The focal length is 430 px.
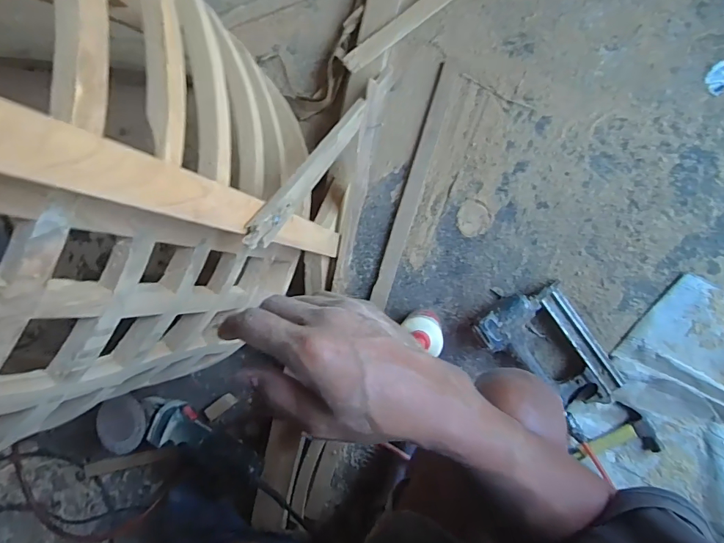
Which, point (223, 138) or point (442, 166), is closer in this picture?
point (223, 138)

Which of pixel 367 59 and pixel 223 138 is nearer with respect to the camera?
pixel 223 138

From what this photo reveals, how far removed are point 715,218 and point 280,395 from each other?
0.77 metres

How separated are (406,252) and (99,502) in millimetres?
728

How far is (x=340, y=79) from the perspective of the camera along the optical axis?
30.15 inches

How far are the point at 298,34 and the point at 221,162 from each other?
1.640 ft

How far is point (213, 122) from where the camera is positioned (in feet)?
1.45

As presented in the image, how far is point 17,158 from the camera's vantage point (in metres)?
0.23

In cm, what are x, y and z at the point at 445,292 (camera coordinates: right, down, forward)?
(14.7, 3.6, 74.9)

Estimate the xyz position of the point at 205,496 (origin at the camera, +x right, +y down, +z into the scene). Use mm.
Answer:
(-271, 391, 770)

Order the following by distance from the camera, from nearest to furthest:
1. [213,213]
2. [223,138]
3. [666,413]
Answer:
[213,213] < [223,138] < [666,413]

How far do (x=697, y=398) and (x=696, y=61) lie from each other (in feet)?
1.82

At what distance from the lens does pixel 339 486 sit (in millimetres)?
765

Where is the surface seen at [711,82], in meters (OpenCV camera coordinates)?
(0.579, -0.313, 0.692)

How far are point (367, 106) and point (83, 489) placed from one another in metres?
0.86

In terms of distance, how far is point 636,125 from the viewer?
0.71 m

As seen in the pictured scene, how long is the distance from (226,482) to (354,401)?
0.65m

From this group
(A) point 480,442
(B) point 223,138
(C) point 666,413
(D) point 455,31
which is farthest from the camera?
(D) point 455,31

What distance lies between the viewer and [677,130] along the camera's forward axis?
27.63 inches

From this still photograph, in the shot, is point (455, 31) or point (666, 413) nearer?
point (666, 413)

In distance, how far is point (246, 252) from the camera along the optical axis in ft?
1.70

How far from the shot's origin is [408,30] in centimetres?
75.1

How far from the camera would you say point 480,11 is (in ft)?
2.46
